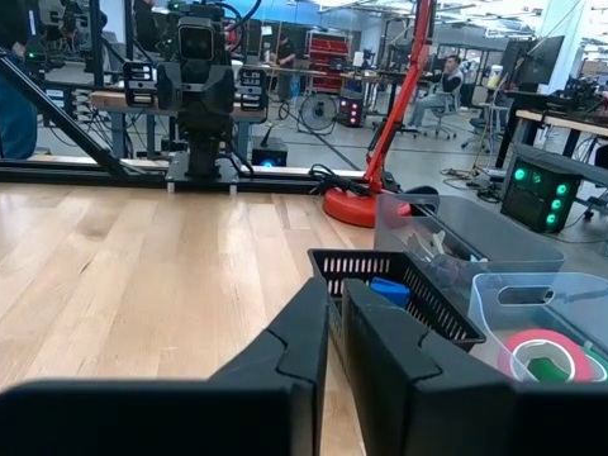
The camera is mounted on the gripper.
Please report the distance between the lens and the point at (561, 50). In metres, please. 3.902 m
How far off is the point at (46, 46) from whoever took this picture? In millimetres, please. 1916 mm
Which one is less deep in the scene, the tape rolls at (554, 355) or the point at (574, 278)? the tape rolls at (554, 355)
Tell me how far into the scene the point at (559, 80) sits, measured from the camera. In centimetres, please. 401.4 cm
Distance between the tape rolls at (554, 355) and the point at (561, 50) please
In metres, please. 4.601 m
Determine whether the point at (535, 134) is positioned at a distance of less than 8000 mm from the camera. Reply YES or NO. YES
